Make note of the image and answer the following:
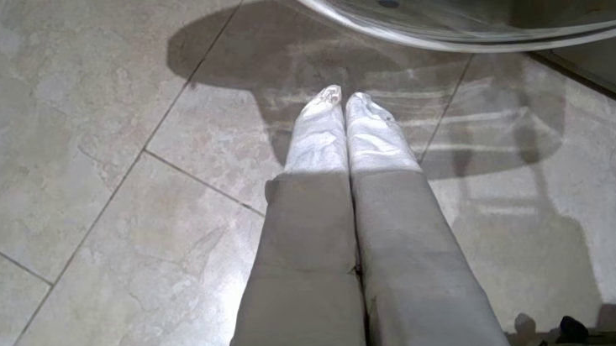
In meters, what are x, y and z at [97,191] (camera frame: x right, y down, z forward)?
(-0.283, 0.024, 0.728)

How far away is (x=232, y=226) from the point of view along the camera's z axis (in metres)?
0.72

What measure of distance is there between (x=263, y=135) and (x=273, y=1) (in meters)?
0.22

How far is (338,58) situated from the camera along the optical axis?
0.80 m

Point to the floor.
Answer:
(6,133)

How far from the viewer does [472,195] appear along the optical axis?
74.8cm

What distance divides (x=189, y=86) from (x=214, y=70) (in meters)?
0.04

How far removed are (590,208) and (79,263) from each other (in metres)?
0.68

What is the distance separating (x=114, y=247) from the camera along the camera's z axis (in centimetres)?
70.9

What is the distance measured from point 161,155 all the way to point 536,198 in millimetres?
515

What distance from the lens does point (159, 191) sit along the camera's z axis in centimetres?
73.1

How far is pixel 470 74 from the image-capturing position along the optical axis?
31.37 inches

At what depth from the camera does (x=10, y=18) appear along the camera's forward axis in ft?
2.59

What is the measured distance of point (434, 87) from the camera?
789 mm

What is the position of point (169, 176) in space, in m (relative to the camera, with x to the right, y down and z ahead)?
(-0.188, 0.005, 0.737)
